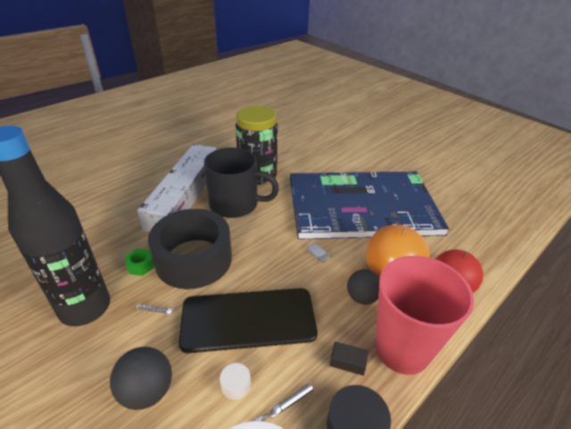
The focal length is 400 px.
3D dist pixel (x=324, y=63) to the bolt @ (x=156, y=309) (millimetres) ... 913
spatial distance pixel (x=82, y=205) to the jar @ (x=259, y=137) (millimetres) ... 299
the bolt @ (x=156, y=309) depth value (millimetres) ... 472
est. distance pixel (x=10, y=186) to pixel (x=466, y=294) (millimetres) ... 429
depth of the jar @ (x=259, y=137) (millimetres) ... 617
